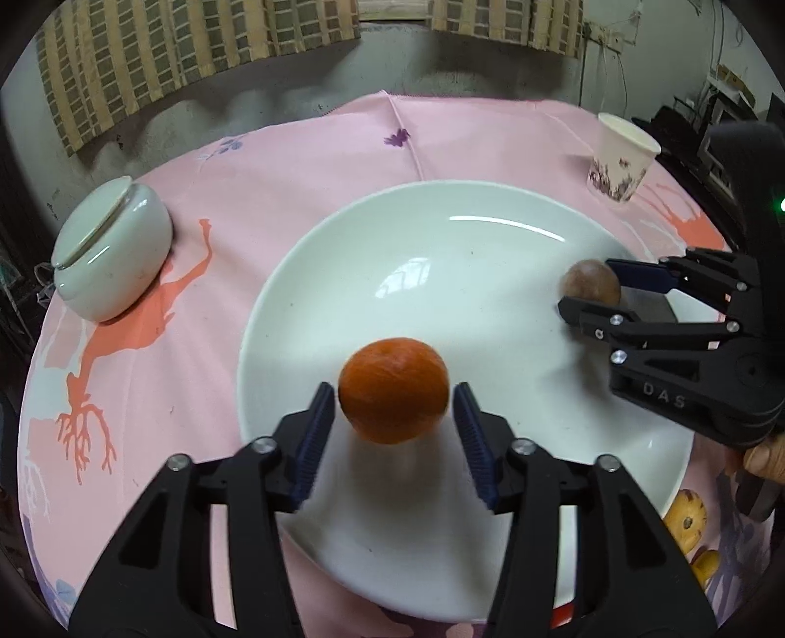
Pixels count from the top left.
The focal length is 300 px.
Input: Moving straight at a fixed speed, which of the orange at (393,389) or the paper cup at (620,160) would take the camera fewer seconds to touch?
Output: the orange
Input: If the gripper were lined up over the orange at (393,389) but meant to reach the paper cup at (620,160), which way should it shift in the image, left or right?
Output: right
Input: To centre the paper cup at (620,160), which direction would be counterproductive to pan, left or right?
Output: left
